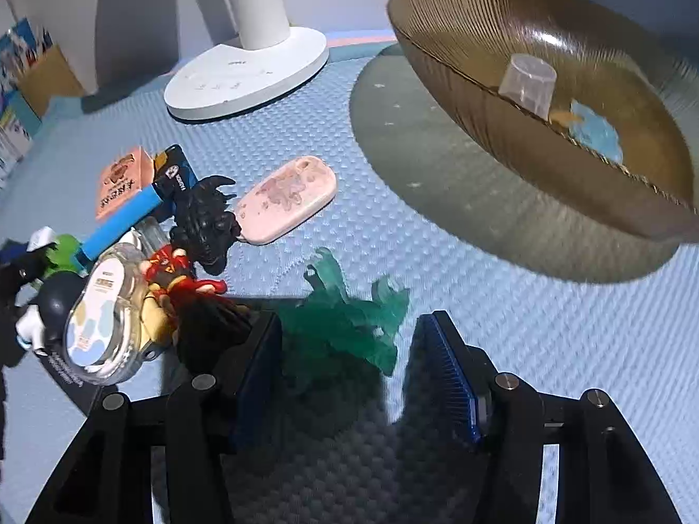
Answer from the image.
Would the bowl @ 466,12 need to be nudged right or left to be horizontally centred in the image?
left
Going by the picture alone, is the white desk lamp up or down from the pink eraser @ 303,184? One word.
up
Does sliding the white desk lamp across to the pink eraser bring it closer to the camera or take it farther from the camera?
closer
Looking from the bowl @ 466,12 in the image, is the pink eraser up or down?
down
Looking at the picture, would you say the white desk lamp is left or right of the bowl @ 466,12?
left
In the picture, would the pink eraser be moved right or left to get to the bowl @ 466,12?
right
